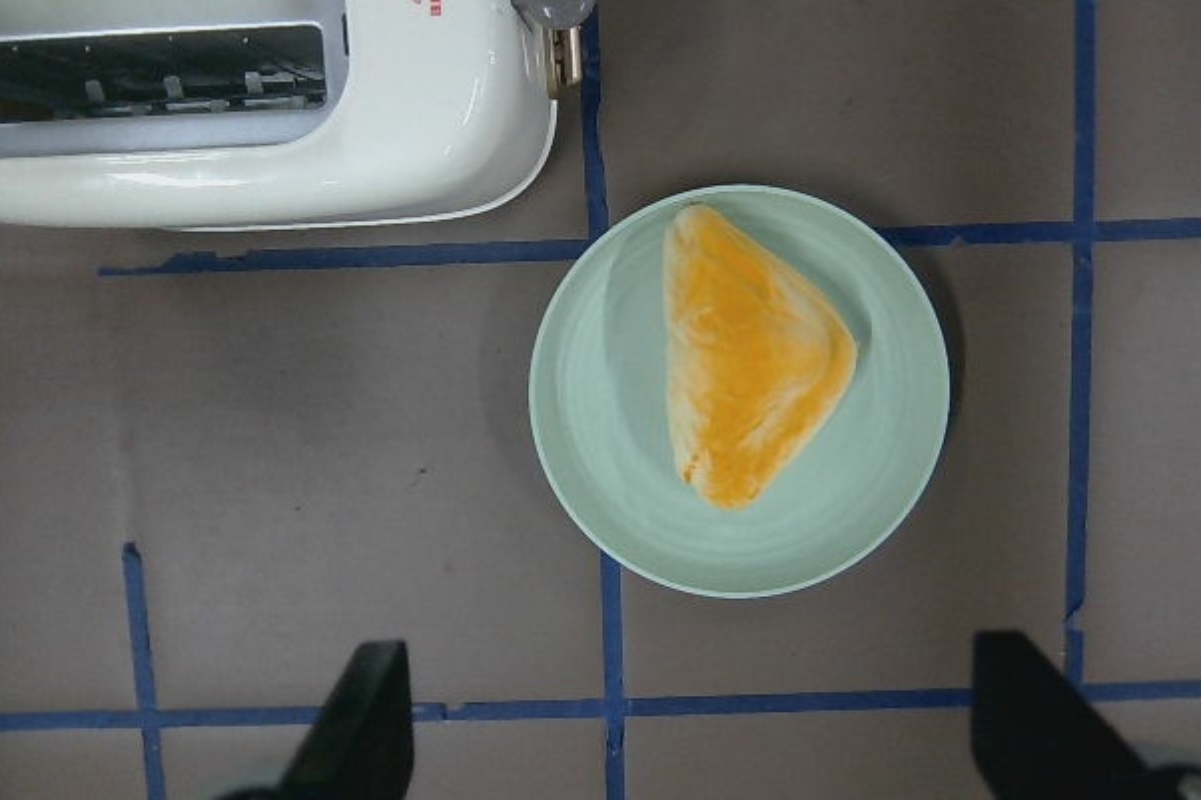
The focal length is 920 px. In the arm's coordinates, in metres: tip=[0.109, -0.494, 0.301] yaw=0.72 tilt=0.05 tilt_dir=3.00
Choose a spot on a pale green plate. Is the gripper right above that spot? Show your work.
Pale green plate: at (591, 423)
Going straight down, the gripper lands at: (664, 413)
Error right in the image ≈ -0.036 m
Error up in the image ≈ -0.008 m
Image right, in the arm's axes = (cos(yaw), sin(yaw)) = (cos(0.72), sin(0.72)) = (0.752, 0.659)
Image up, in the arm's axes = (-sin(yaw), cos(yaw)) = (-0.659, 0.752)
Move = error right × image right + error up × image up = -0.036 × (0.752, 0.659) + (-0.008) × (-0.659, 0.752) = (-0.022, -0.030) m
Target = tip + move = (0.109, -0.494) + (-0.022, -0.030) = (0.087, -0.524) m
Distance to move = √((-0.022)² + (-0.030)²) = 0.037 m
Lined up (within 0.02 m)? 0.037 ≥ 0.02, so no
